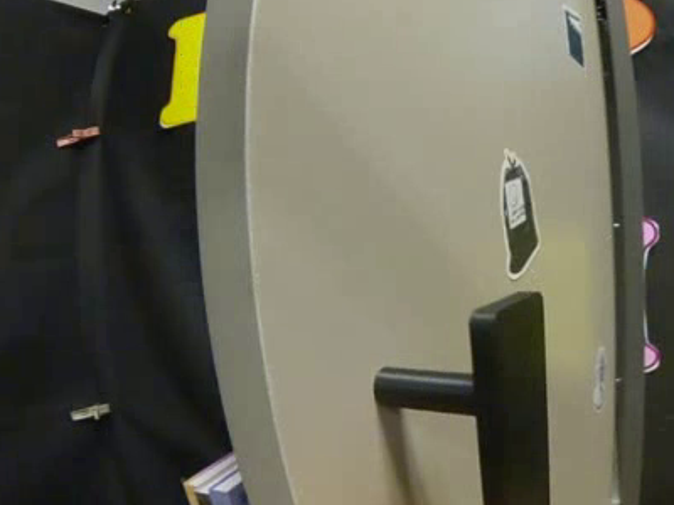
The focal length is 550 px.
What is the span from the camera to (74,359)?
1.148m

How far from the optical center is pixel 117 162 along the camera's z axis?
1202 millimetres

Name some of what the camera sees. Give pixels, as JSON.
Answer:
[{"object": "tall silver-grey cabinet door", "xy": [403, 180]}, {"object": "small dark tag", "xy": [519, 212]}, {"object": "black vertical bar handle", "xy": [513, 468]}]

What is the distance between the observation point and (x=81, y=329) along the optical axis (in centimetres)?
117.8

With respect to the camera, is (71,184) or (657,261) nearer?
(657,261)

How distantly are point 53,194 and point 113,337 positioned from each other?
39.3 cm

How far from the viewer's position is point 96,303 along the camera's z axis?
119.3 centimetres

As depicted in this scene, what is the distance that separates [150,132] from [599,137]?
1.053 metres

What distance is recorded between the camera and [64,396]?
1105 mm

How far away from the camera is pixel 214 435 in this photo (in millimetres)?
1134

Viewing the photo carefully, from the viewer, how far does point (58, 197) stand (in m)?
1.158

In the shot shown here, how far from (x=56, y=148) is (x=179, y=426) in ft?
2.517

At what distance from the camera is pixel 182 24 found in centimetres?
114.5

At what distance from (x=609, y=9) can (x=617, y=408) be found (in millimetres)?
350

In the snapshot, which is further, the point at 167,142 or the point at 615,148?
the point at 167,142

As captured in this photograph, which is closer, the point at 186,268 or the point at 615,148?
the point at 615,148

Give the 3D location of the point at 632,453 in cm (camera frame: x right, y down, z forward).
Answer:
(21.6, 17.6, 34.7)

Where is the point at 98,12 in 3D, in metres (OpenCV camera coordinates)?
(-0.709, -0.735, 1.269)
